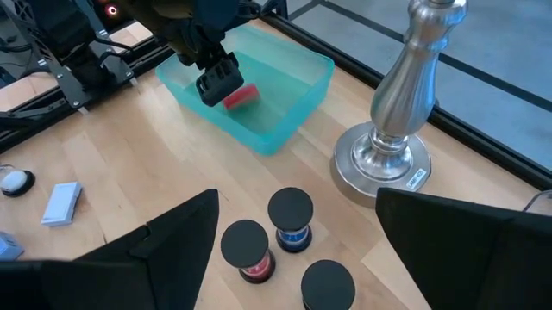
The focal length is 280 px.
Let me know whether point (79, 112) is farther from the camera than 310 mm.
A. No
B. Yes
B
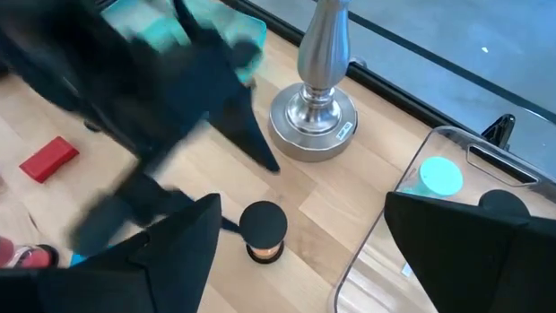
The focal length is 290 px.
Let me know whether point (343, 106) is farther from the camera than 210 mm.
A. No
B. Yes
B
